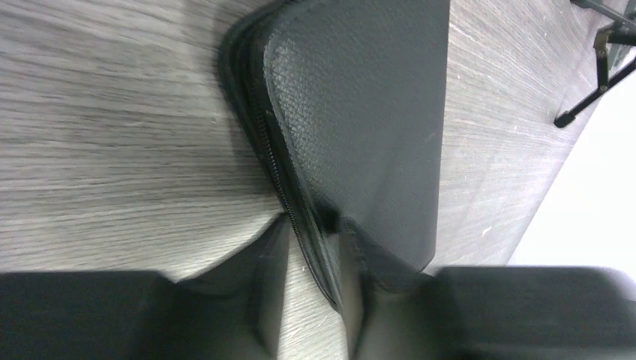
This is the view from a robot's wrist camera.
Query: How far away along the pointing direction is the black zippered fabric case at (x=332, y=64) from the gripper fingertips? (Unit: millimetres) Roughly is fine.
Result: 40 mm
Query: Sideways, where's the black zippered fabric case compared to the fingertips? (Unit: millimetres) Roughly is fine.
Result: Right: 9 mm
